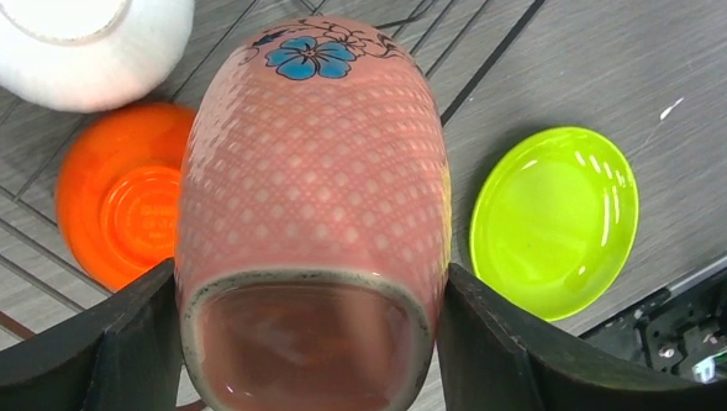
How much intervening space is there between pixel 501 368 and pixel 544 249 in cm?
36.0

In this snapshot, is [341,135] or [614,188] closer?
[341,135]

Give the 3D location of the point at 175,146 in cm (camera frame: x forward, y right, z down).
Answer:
(25.7, -9.3, -2.9)

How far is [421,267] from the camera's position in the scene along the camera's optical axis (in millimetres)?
110

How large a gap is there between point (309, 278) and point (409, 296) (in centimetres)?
2.0

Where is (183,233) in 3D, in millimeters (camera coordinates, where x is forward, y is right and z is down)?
(113, -39, 6)

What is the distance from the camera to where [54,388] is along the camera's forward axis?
67 mm

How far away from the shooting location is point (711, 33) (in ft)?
1.50

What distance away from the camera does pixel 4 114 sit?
0.28m

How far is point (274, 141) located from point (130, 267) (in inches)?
6.75

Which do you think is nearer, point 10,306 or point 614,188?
point 10,306

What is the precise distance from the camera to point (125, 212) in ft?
0.79

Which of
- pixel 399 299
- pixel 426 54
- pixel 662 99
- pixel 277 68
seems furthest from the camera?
pixel 662 99

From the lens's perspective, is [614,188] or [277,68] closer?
[277,68]

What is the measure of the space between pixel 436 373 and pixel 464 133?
0.19m

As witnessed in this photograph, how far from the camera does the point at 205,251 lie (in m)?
0.10

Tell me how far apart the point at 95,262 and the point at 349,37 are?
18.0cm

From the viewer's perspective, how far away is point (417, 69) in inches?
5.78

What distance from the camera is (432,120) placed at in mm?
136

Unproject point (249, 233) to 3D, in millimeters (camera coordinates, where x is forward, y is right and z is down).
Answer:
(101, -22, 5)

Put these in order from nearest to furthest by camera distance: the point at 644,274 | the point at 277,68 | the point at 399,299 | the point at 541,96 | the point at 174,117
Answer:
the point at 399,299
the point at 277,68
the point at 174,117
the point at 541,96
the point at 644,274

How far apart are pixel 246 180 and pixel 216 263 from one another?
1.8cm

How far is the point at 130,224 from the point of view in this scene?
0.24 metres
